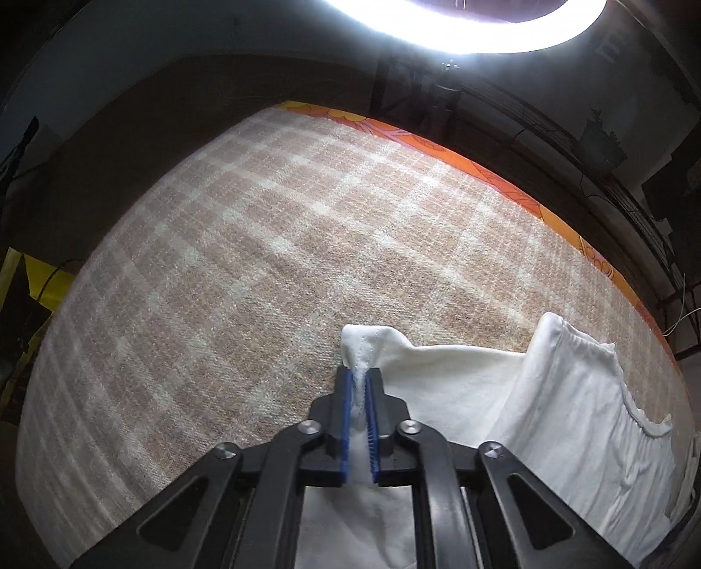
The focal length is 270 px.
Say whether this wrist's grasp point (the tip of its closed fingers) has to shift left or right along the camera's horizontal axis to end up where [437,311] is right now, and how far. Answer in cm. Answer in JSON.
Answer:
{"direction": "right", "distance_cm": 4.4}

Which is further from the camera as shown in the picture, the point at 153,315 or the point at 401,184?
the point at 401,184

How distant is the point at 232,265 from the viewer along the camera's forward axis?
5.82 inches

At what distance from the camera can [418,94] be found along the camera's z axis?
0.205m

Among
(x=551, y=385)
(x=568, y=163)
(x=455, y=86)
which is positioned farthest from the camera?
(x=568, y=163)

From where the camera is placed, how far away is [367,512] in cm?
9.9

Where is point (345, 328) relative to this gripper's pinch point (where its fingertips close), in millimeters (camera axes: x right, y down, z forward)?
(-5, -23, 2)

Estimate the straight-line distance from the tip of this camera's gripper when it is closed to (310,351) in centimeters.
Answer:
2.5

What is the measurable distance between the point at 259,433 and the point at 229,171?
0.187 m

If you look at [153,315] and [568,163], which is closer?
[153,315]

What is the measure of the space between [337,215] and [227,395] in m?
0.122

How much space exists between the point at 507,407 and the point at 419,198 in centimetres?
14.1

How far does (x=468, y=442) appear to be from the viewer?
111 millimetres

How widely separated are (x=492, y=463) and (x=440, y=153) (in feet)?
0.743

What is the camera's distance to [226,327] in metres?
0.133

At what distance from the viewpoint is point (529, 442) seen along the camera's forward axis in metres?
0.110

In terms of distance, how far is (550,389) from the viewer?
0.120m

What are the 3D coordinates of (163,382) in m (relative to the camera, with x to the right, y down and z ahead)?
(-0.103, 0.044, 0.117)

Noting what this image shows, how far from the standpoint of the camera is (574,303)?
149mm

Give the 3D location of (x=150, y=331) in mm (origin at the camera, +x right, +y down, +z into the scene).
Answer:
(-120, 18, 128)

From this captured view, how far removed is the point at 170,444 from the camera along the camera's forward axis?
0.343 feet

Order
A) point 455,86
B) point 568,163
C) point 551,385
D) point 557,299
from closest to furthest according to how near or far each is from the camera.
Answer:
point 551,385 → point 557,299 → point 455,86 → point 568,163

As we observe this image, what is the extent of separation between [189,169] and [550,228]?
1.014ft

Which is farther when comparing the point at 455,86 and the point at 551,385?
the point at 455,86

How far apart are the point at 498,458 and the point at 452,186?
0.593 feet

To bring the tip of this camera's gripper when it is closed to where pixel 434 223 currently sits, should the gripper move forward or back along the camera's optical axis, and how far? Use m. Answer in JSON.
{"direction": "forward", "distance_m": 0.036}

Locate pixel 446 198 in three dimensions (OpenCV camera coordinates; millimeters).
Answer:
(66, -73, 176)
